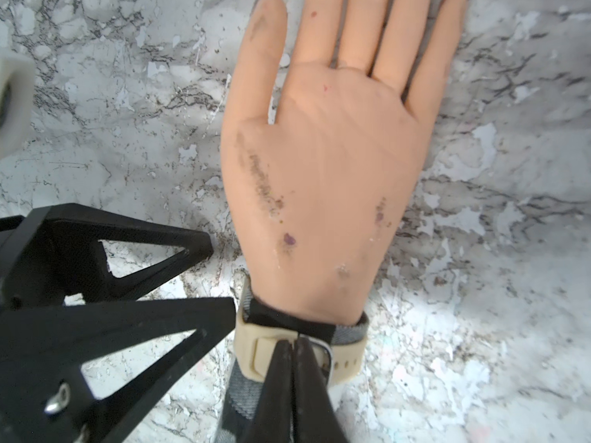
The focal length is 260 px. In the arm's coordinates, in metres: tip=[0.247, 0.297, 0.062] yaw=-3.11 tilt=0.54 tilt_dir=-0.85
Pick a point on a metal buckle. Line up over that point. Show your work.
Metal buckle: pixel (327, 346)
Spot straight below the gripper: (322, 297)
Offset right in the picture ≈ 0.012 m
Offset up in the picture ≈ 0.002 m
Picture right, in the arm's axes = (cos(yaw), sin(yaw)) = (cos(-3.11), sin(-3.11)) = (-1.000, -0.032)
Picture up, in the arm's axes = (-sin(yaw), cos(yaw)) = (0.032, -1.000)
Move = offset right · picture right + offset up · picture up = 0.012 · (-1.000, -0.032) + 0.002 · (0.032, -1.000) = (-0.012, -0.002) m
Target = tip + move = (0.247, 0.297) + (-0.012, -0.002) = (0.235, 0.295) m
Length of the move = √((-0.012)² + (-0.002)²) = 0.012 m
Lined up already (within 0.02 m)? 0.012 < 0.02, so yes
